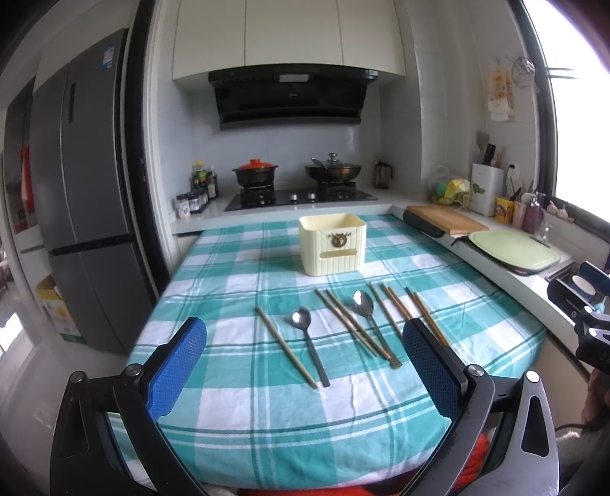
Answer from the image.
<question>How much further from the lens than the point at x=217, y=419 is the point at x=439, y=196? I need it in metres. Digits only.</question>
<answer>0.786</answer>
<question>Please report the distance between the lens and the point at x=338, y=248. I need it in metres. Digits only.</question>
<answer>0.580</answer>
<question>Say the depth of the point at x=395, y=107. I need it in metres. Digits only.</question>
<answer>1.179</answer>
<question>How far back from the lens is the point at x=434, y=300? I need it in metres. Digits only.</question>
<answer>0.471</answer>
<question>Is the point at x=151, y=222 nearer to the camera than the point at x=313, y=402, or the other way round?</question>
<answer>point at x=313, y=402</answer>
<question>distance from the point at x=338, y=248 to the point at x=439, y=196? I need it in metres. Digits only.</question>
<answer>0.803</answer>
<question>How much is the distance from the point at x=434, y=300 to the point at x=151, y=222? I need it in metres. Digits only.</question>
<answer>1.045</answer>
